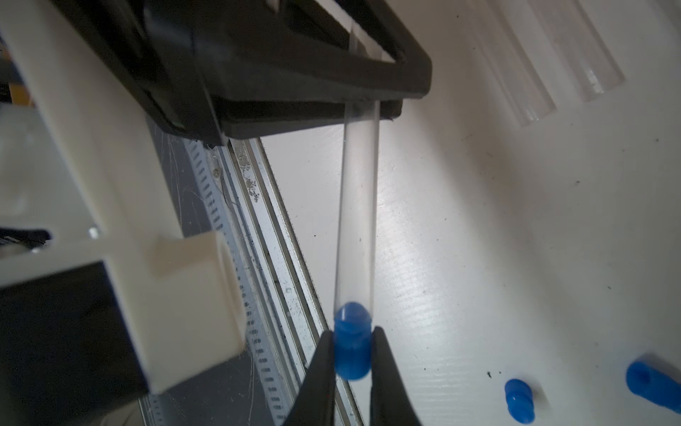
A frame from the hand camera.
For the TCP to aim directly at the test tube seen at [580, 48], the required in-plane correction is 13.0 cm right and 10.3 cm up.
